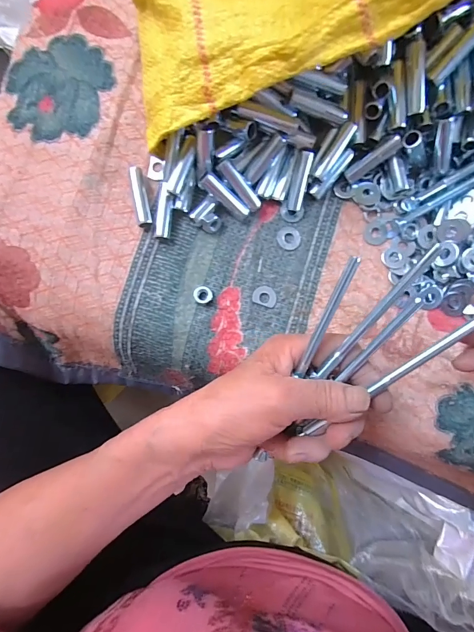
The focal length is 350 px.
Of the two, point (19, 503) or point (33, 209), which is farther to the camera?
point (33, 209)

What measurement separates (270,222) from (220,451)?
0.173 metres

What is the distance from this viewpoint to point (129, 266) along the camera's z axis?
0.262 m

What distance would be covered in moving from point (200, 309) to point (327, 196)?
0.135 meters

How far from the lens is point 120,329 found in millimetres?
262

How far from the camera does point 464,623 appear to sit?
32.6 centimetres

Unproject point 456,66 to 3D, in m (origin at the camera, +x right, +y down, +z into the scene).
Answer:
(0.149, -0.169, 0.240)

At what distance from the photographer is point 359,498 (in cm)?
49.6

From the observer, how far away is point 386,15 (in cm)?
18.5

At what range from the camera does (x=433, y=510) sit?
347mm

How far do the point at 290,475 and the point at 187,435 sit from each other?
333 mm

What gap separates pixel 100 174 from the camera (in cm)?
26.3

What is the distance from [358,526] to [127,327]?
42.4cm

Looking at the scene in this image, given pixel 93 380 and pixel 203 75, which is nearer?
pixel 203 75

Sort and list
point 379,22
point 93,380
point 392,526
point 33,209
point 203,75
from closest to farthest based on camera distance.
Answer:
point 379,22 < point 203,75 < point 33,209 < point 93,380 < point 392,526

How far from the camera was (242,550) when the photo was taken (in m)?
0.305

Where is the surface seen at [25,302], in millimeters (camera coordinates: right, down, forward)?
(-161, -10, 265)

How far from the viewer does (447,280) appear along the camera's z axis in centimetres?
27.3

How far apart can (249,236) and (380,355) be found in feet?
0.446

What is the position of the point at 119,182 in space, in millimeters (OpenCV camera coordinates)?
(-90, -101, 268)

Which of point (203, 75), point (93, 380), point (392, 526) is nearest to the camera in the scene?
point (203, 75)

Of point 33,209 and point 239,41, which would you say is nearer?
point 239,41

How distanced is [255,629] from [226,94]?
33.3cm
